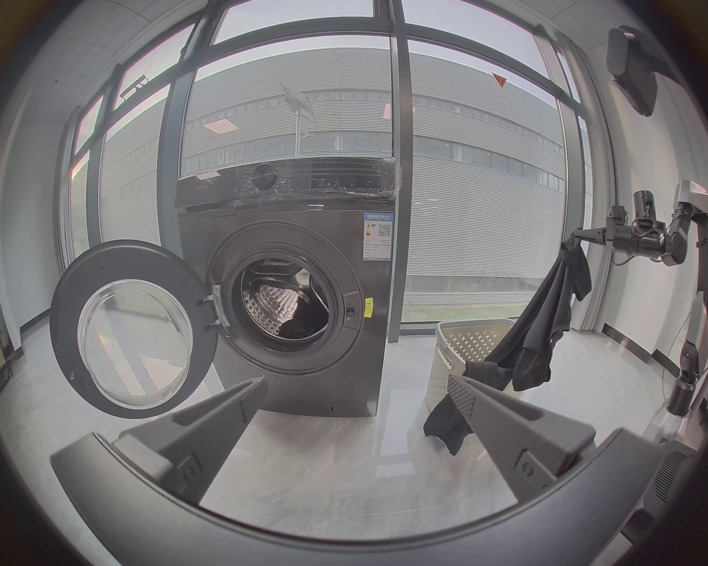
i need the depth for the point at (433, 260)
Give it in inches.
Maybe 42.9 inches.
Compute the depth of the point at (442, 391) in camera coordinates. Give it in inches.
It's 22.0 inches away.
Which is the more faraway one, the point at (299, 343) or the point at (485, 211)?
The point at (485, 211), it's more distant.
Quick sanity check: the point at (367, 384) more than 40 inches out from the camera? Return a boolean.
False
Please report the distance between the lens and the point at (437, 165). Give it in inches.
The point at (437, 165) sits about 35.8 inches away.
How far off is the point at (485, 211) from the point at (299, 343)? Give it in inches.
Roughly 48.5 inches.
